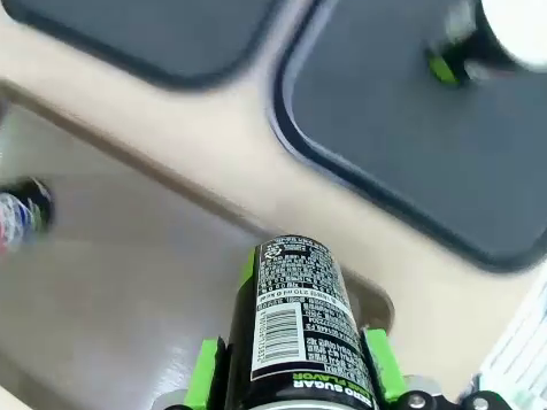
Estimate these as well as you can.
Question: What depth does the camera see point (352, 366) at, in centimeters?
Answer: The depth is 11 centimeters.

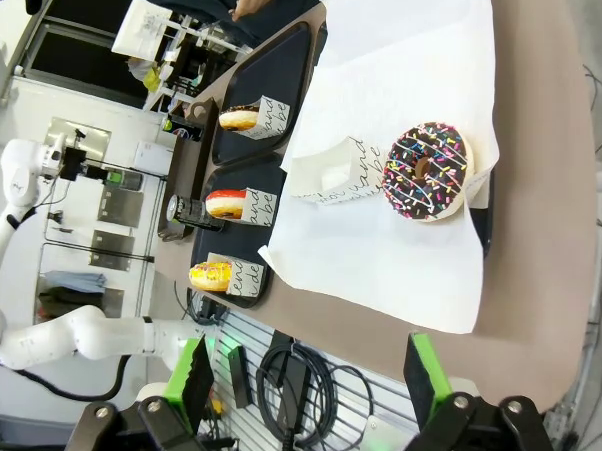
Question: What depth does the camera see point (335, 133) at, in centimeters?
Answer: The depth is 45 centimeters.

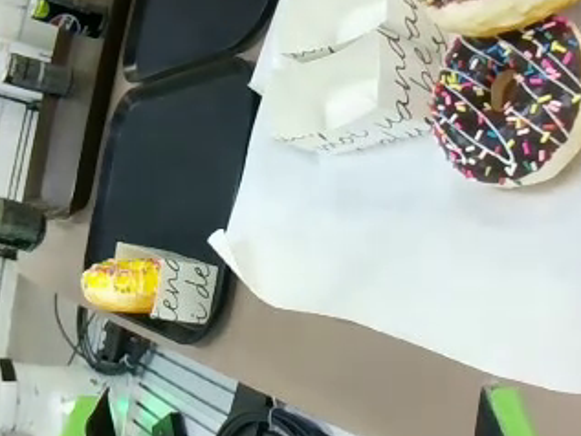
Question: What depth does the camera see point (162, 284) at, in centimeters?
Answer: The depth is 56 centimeters.

